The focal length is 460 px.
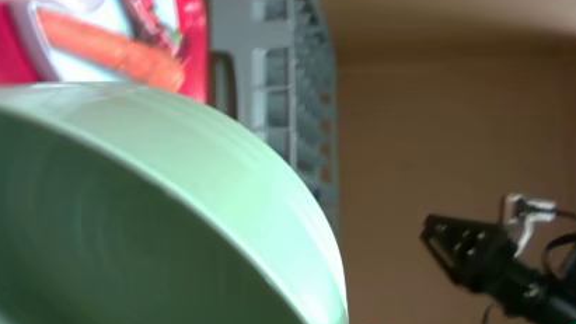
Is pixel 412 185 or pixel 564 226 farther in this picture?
pixel 412 185

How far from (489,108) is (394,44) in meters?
0.281

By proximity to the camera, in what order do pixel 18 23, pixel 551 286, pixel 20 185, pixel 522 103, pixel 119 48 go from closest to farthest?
pixel 20 185 < pixel 18 23 < pixel 119 48 < pixel 551 286 < pixel 522 103

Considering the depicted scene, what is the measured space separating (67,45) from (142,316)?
230 mm

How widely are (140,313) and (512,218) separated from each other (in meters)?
0.477

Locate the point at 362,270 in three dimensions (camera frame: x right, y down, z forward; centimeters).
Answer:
(18.0, 25.9, 106.6)

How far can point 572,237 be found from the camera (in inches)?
18.59

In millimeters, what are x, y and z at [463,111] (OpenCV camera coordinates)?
(423, -122, 1059)

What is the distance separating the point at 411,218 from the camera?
3.456ft

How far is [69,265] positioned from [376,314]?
1020 mm

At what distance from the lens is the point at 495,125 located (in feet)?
3.412

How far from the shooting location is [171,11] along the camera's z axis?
438 millimetres

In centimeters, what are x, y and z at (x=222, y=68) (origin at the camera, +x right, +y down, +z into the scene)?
(-8.1, -11.8, 60.4)

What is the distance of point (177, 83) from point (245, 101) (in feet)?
0.578

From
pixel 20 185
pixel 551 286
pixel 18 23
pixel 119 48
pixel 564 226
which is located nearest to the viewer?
pixel 20 185

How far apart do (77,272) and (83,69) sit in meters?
0.234

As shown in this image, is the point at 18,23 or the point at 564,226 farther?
the point at 564,226

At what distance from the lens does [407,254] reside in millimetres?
1047

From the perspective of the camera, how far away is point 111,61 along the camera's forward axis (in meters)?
0.339

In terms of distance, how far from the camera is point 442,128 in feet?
3.491

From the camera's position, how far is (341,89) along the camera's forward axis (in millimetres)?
1117

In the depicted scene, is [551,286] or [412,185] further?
[412,185]

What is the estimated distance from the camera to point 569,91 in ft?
3.306
